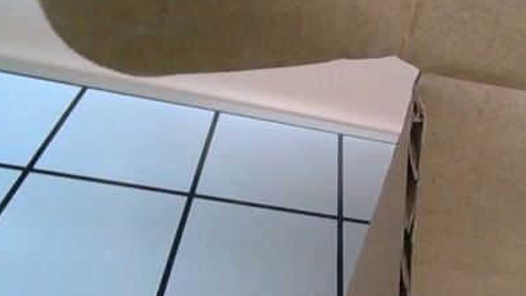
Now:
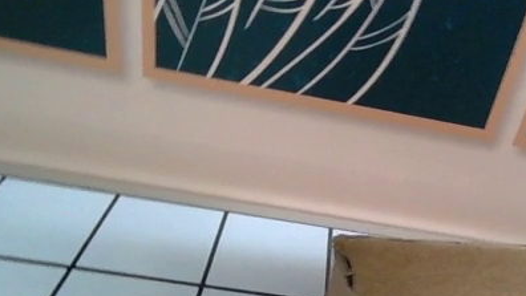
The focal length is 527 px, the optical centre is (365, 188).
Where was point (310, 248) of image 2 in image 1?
[317, 155]
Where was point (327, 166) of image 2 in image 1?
[335, 62]
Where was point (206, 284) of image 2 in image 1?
[196, 194]
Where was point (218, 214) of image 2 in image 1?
[208, 114]
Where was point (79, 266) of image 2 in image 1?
[37, 168]
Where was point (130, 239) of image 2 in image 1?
[101, 139]
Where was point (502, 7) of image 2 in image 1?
out of view
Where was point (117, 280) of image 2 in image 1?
[87, 187]
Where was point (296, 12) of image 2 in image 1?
out of view
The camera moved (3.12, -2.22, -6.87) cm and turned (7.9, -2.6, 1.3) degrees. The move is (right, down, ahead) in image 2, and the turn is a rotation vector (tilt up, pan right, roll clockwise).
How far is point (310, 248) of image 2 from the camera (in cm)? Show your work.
Match in image 1: (317, 155)
Lens distortion: small
Corrected for the turn = (317, 155) rotated by (-7.9, 2.6, -1.3) degrees = (341, 229)
Shift in x = 341 − 310 = 31 px
Pixels from centre = 341 − 365 = -24 px
Depth = (focal length × move right − pixels from centre × move ahead) ÷ shift = (527 × 3.12 − (-24) × (-6.87)) ÷ 31 = (1644.24 − 164.88) ÷ 31 = 1479.36 ÷ 31 = 47.7 cm
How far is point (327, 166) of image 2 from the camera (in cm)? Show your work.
Match in image 1: (335, 62)
Lens distortion: small
Corrected for the turn = (335, 62) rotated by (-7.9, 2.6, -1.3) degrees = (357, 137)
Shift in x = 357 − 327 = 30 px
Pixels from centre = 357 − 365 = -8 px
Depth = (focal length × move right − pixels from centre × move ahead) ÷ shift = (527 × 3.12 − (-8) × (-6.87)) ÷ 30 = (1644.24 − 54.96) ÷ 30 = 1589.28 ÷ 30 = 53.0 cm
